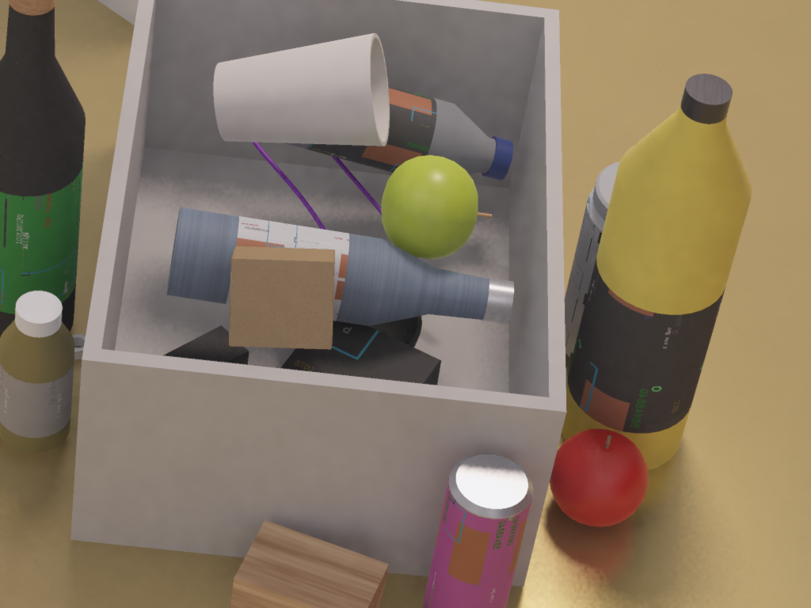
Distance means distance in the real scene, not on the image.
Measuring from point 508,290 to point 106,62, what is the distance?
17.81 inches

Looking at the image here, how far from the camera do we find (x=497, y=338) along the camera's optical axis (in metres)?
1.986

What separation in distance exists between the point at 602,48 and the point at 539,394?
55.1 centimetres

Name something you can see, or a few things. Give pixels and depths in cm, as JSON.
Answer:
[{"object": "cup", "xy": [306, 95], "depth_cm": 187.3}]

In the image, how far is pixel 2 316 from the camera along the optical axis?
1.894 meters

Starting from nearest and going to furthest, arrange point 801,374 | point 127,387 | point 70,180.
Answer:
point 127,387 → point 70,180 → point 801,374

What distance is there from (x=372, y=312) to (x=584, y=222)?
170mm

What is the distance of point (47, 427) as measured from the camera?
6.044 feet

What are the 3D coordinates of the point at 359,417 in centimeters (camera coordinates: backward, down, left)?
(-171.8, 7.1, 2.9)

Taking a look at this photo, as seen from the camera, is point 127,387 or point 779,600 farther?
point 779,600

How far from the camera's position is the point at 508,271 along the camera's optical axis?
2037 millimetres

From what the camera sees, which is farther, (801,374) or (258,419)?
(801,374)

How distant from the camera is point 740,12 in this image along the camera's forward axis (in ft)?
7.549

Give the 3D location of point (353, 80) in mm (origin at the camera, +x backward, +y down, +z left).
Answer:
(-1865, -151, 35)

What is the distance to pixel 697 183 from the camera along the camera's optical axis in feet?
5.716

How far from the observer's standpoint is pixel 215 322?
6.435 feet

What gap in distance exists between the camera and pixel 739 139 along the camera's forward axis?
7.162 feet

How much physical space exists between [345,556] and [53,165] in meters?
0.318
